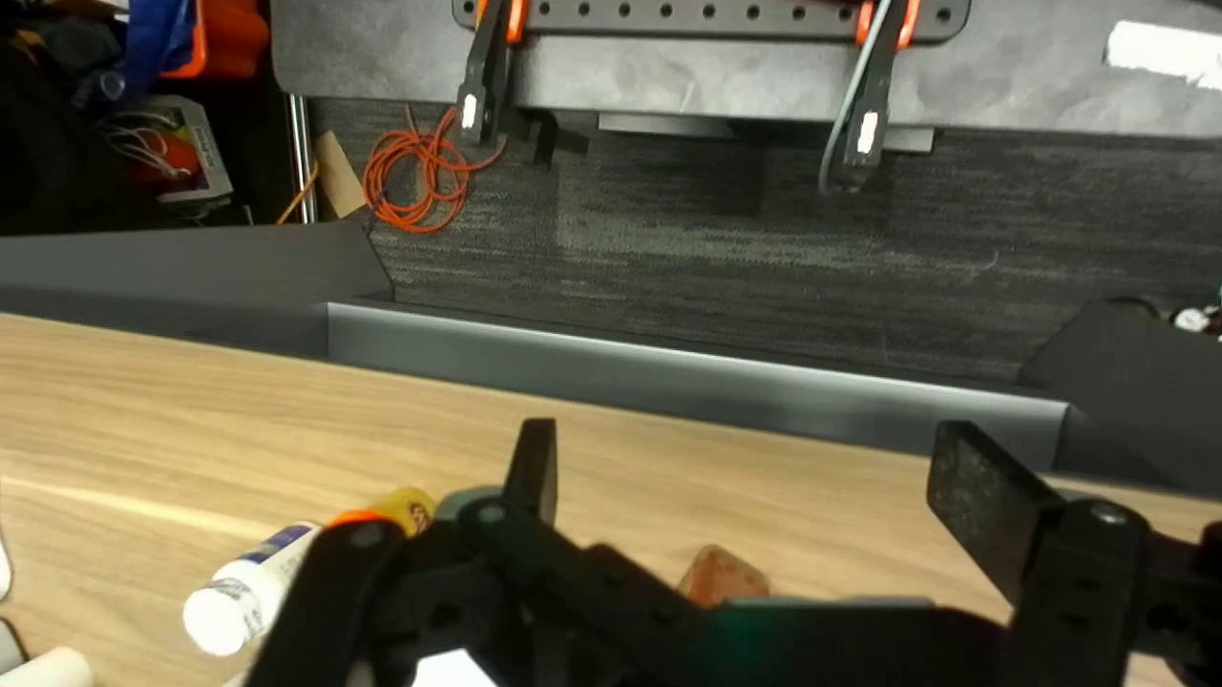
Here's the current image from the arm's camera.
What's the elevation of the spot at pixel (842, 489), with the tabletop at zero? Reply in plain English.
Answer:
It's 0 cm up.
